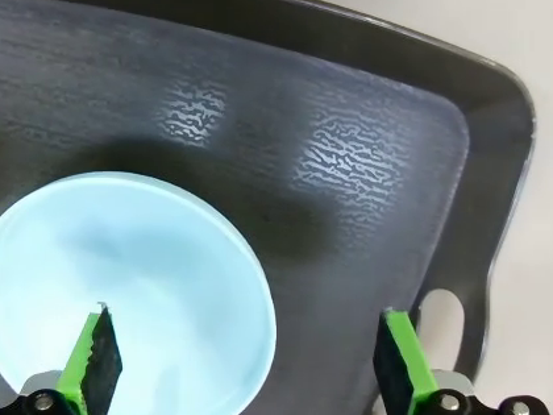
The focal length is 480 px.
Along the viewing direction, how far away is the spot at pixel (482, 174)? 19.9 centimetres.
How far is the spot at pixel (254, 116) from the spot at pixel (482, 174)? Best guess: 10.3 centimetres.
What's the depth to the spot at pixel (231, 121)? Depth: 19.3 centimetres.
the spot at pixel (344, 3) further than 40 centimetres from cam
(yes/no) no
